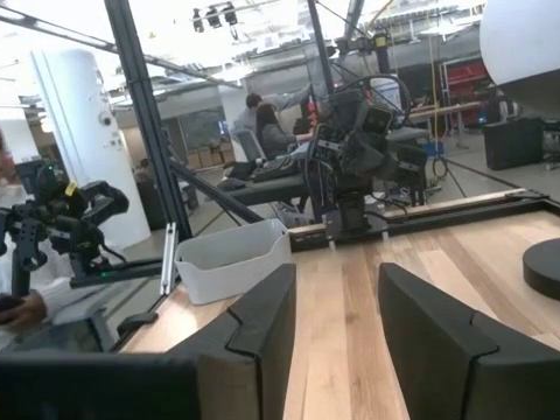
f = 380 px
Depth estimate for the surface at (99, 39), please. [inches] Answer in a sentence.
The z-distance from the camera to the surface at (99, 39) is 160.5 in.
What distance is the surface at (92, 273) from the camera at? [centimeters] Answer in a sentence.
Along the camera's viewing axis, the surface at (92, 273) is 84.5 cm out.
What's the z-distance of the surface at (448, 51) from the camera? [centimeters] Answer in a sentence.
Looking through the camera, the surface at (448, 51) is about 417.2 cm away.
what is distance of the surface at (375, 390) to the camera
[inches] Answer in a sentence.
Relative to the camera, the surface at (375, 390) sits at a depth of 13.9 in.
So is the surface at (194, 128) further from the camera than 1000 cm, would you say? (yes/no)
No.
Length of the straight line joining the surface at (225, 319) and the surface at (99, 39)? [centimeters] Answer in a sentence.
The straight-line distance between the surface at (225, 319) and the surface at (99, 39) is 478.1 cm.
